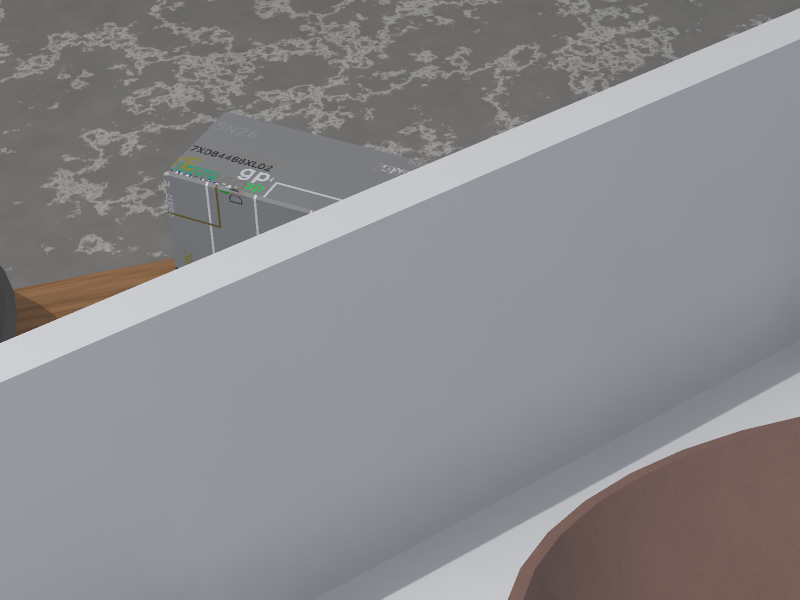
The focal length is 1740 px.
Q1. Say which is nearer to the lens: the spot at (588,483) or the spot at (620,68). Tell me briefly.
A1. Going with the spot at (588,483).

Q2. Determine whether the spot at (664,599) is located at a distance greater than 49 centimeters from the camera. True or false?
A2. False.

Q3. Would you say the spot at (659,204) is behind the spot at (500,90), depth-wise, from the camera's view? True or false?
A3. False.

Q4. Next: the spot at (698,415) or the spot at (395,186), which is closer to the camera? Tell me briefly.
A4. That would be the spot at (395,186).

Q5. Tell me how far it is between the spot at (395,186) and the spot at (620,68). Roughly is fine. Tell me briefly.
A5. It comes to 172 centimeters.

